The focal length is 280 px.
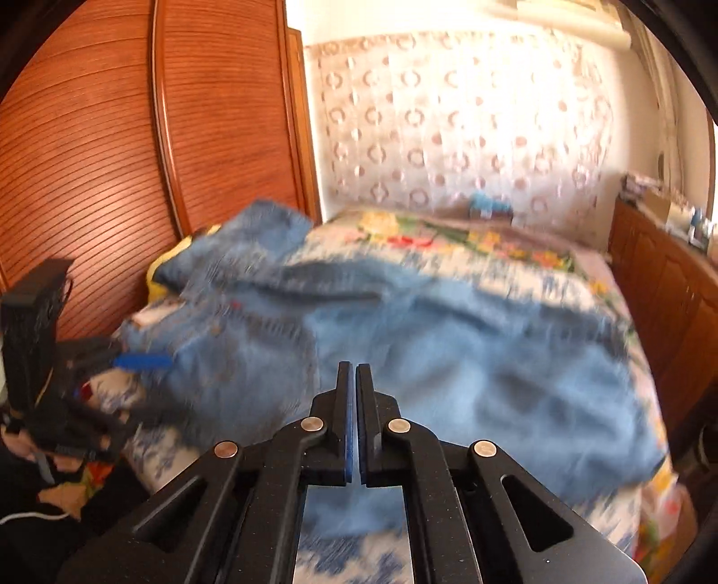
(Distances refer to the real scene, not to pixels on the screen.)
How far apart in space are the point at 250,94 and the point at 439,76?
1.341 m

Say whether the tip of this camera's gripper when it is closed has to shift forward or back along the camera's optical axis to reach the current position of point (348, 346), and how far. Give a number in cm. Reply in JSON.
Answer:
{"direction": "forward", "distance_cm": 9.9}

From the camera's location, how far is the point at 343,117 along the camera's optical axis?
73.64 inches

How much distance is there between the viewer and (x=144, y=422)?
0.135 m

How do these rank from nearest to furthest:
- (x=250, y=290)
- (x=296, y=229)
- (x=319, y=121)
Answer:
1. (x=250, y=290)
2. (x=296, y=229)
3. (x=319, y=121)

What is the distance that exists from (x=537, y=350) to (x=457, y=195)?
189.1 cm

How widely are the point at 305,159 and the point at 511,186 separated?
1408mm

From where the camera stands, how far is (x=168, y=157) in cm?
67.8

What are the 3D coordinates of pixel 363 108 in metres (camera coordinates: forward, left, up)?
(1.766, -0.093, 1.448)

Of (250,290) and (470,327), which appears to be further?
(250,290)

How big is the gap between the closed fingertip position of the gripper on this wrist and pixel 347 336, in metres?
0.109

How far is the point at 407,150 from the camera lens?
181.9cm

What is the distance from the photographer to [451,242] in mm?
1134

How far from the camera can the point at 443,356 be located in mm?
219

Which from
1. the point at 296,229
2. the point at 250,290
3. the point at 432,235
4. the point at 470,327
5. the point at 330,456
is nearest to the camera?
the point at 330,456

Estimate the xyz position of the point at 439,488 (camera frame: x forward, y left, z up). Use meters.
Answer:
(0.050, -0.020, -0.044)

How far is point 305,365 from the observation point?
21.0 cm

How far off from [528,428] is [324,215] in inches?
98.21

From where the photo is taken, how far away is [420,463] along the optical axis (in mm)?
59

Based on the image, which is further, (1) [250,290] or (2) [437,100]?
(2) [437,100]

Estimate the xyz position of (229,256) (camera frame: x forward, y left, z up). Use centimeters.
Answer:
(36.0, 17.2, 5.8)

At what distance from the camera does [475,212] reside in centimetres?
170.3

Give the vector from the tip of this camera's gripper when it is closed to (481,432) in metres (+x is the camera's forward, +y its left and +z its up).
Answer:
(0.031, -0.089, -0.057)

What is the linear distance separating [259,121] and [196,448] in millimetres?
1231

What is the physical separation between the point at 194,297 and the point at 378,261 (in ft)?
0.804

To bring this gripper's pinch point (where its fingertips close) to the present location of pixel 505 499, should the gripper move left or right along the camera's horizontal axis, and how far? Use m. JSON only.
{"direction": "right", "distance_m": 0.035}

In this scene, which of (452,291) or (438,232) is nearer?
(452,291)
